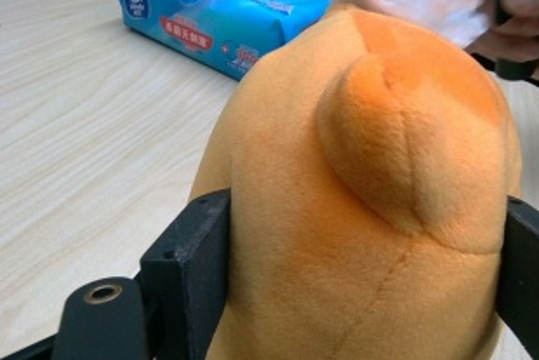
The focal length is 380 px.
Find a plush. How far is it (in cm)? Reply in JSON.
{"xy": [362, 152], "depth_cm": 6.6}
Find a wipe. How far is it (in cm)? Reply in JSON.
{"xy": [435, 4], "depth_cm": 13.8}
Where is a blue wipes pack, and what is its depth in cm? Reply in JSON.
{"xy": [223, 20], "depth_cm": 29.7}
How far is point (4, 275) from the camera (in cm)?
16.7
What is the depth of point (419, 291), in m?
0.070
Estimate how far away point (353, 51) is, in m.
0.079
